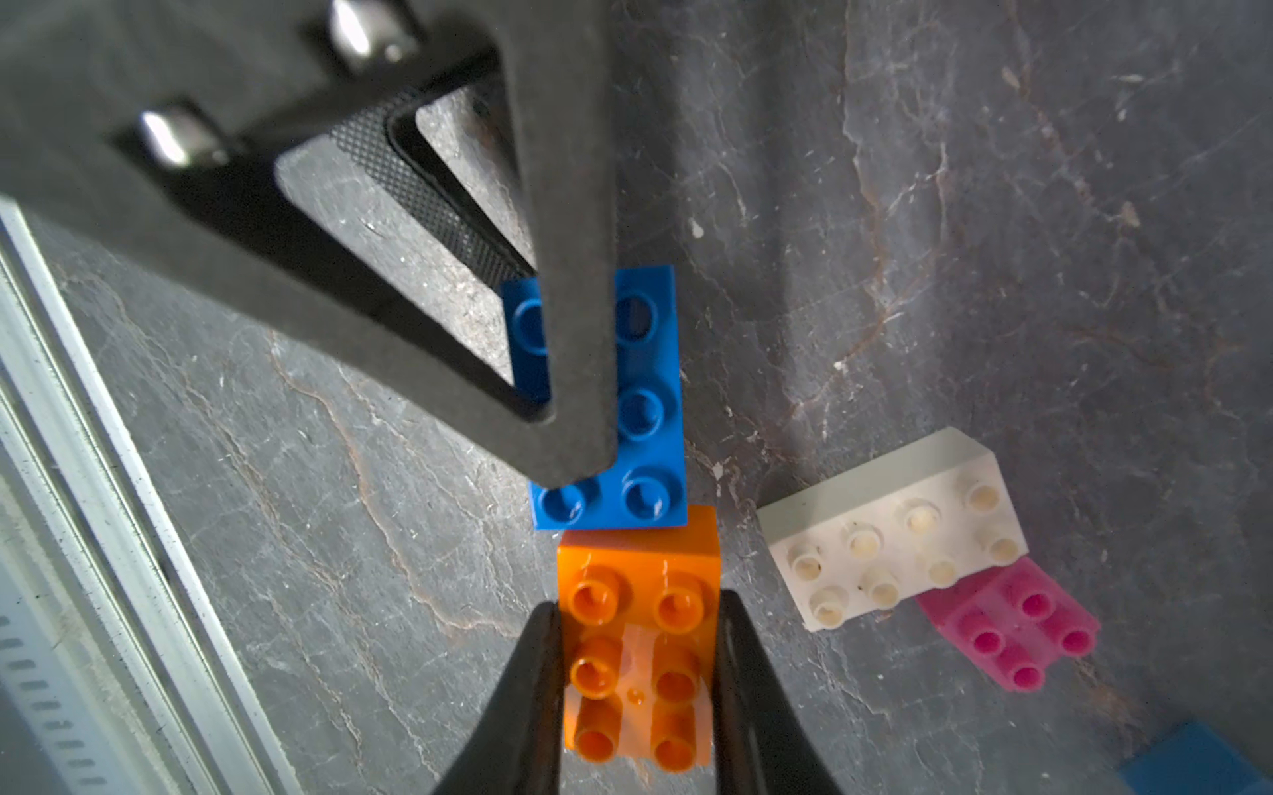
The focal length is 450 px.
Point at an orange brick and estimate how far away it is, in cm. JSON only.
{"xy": [638, 581], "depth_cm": 8.5}
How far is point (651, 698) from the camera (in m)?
0.087
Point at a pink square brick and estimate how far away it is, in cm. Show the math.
Location: (1005, 614)
Opposite edges: (971, 659), (1047, 575)
Size in pixels = sqrt((1047 - 971)^2 + (659 - 575)^2) = 113 px
Physical size ≈ 3.1 cm
Depth = focal length * physical size / size in pixels = 450 * 3.1 / 113 = 12.3 cm
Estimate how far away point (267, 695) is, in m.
0.193
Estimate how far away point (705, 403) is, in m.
0.142
